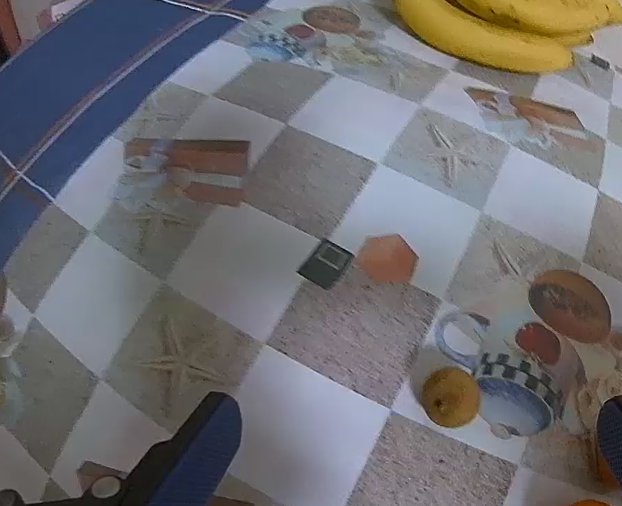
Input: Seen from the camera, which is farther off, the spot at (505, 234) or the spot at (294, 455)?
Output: The spot at (505, 234).
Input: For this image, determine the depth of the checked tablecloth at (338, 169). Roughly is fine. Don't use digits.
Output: Twenty-five centimetres.
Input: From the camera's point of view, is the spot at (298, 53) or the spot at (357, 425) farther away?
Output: The spot at (298, 53).
